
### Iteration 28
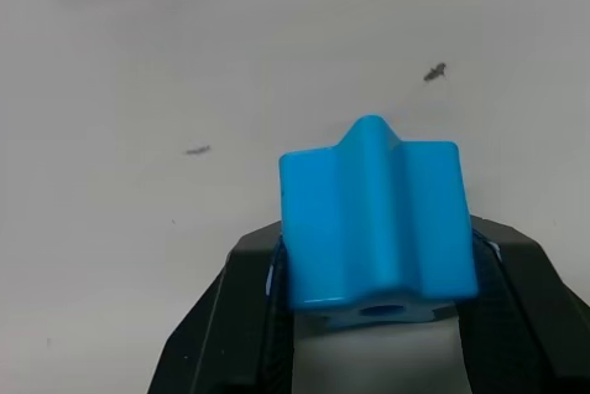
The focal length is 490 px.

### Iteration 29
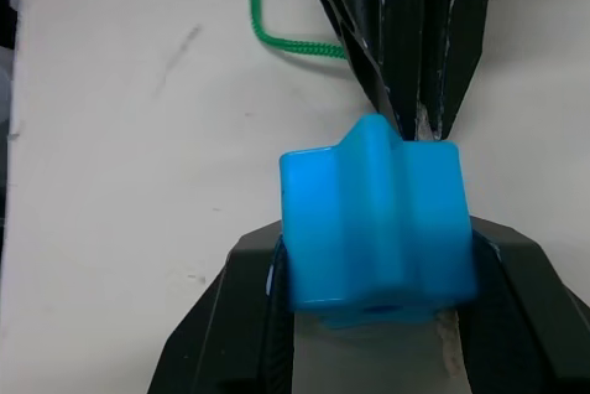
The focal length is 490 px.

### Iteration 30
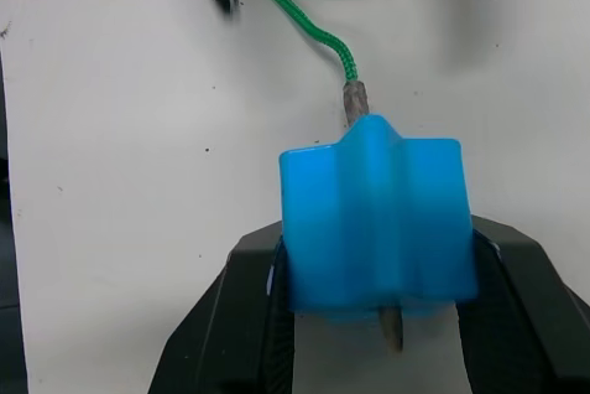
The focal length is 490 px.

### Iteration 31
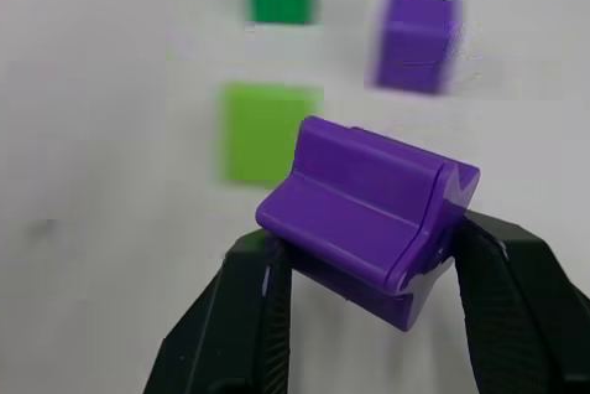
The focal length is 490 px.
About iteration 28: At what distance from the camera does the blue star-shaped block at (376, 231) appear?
0.070m.
